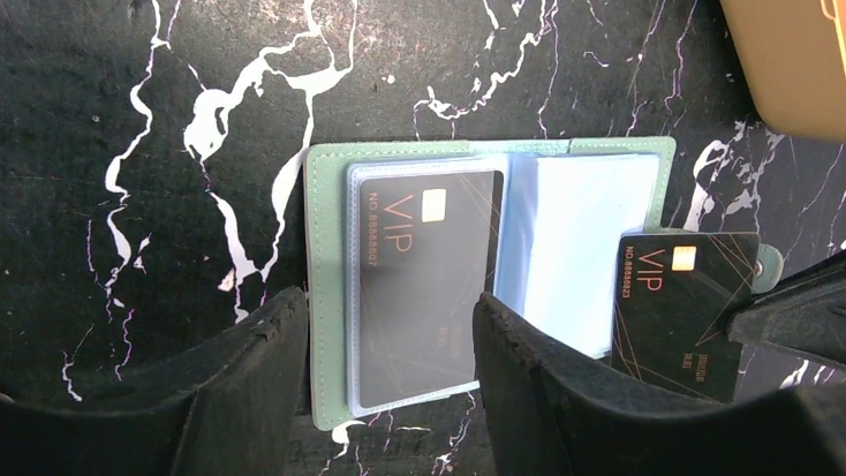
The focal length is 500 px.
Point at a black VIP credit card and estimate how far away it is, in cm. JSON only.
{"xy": [684, 271], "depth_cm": 21.2}
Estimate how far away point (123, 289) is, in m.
0.148
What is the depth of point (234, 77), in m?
0.142
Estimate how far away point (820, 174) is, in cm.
26.5
